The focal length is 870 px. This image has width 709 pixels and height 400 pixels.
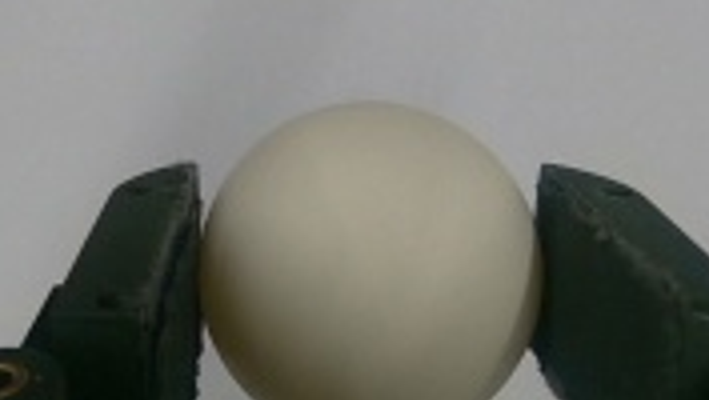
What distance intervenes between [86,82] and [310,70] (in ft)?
0.314

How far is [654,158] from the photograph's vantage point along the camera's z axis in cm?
31.3

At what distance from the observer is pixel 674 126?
315 mm

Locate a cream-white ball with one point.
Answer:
(370, 274)

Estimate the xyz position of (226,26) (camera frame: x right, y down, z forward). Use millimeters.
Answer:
(-53, -72, 354)

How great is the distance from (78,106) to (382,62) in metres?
0.127

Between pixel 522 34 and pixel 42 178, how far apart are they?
7.82 inches

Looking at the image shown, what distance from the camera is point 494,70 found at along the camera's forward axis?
0.331 meters

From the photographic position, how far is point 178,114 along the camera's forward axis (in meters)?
0.345

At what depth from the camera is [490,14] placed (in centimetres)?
33.8

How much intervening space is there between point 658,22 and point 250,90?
0.156 m

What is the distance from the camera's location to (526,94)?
0.327 meters

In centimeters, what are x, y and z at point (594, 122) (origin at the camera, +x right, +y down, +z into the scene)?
(8.6, -2.8, 32.0)

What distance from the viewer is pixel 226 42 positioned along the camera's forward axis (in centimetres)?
35.2

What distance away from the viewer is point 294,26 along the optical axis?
34.9 centimetres
